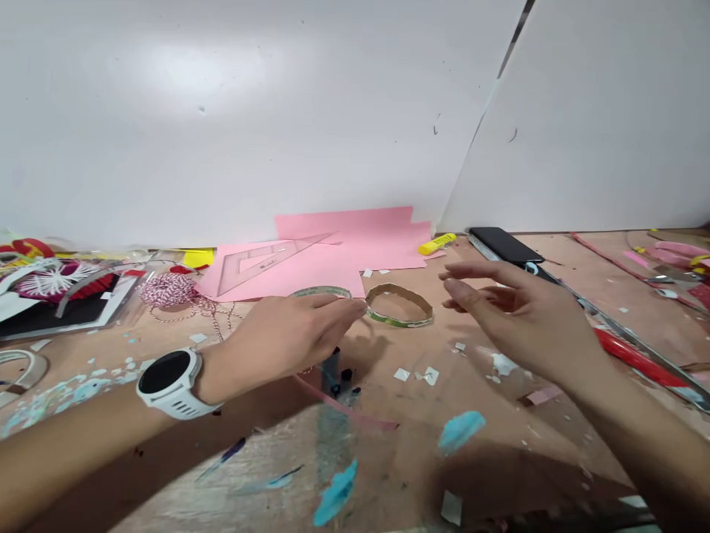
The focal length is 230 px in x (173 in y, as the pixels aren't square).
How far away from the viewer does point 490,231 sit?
56.0 centimetres

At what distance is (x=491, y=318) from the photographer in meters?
0.195

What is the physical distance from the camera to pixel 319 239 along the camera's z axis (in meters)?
0.491

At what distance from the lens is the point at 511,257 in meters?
0.496

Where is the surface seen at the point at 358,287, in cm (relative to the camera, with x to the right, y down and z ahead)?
(0.4, 4.9, 42.5)

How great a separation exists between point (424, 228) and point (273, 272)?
38.1 centimetres

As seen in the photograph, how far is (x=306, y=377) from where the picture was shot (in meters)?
0.282

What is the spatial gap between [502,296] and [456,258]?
0.324 m

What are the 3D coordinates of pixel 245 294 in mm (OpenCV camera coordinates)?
(-190, 63, 383)

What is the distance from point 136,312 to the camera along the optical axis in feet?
1.095

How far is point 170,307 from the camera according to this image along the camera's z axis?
0.345 metres

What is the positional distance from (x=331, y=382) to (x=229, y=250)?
0.384 meters

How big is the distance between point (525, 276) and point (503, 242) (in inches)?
15.35

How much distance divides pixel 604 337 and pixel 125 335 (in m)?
0.698

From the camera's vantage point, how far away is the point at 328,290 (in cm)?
30.9

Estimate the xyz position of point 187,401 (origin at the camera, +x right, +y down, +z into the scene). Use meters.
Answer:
(-0.119, 0.125, 0.153)

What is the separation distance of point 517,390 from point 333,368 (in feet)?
0.757

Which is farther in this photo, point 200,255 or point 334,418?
point 200,255

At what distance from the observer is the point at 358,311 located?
23.5 cm
